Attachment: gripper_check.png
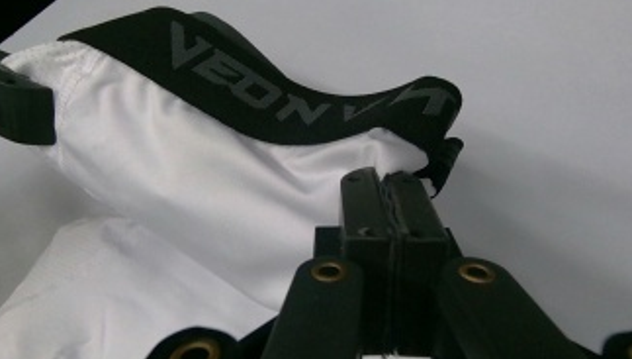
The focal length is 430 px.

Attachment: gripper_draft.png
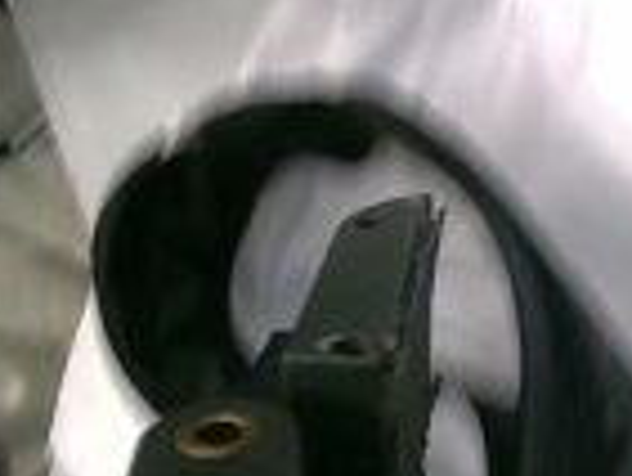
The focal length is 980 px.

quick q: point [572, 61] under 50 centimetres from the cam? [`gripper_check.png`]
yes
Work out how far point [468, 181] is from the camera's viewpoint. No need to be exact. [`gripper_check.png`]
19 centimetres from the camera.
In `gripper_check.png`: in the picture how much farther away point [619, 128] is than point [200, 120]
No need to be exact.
It's 3 centimetres deeper.
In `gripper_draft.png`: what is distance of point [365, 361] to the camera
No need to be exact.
It's about 7 centimetres away.
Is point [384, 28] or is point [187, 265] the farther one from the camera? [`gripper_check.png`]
Point [384, 28].
